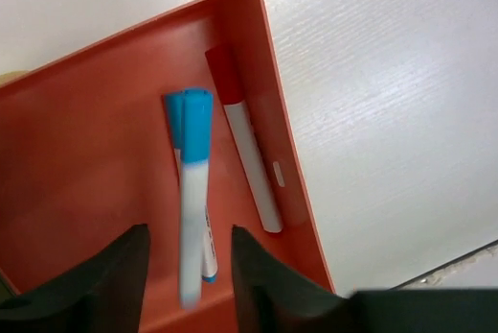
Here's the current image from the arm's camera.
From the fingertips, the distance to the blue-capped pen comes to 1.6 cm.
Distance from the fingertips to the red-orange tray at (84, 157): 8.8 cm.
